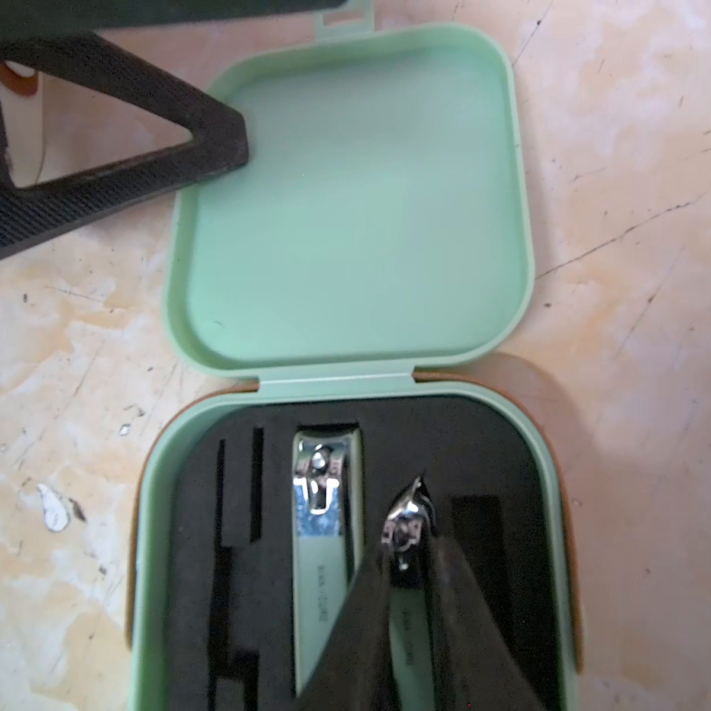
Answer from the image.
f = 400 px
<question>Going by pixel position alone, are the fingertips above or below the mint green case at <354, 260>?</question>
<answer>Below</answer>
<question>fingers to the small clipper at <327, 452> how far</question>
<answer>3.5 centimeters</answer>
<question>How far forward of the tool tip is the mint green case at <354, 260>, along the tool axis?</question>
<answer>6.5 centimeters</answer>
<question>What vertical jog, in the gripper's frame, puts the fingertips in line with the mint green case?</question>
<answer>5.5 centimeters up</answer>
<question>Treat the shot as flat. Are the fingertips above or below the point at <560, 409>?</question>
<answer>Below</answer>
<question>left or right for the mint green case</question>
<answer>Left</answer>
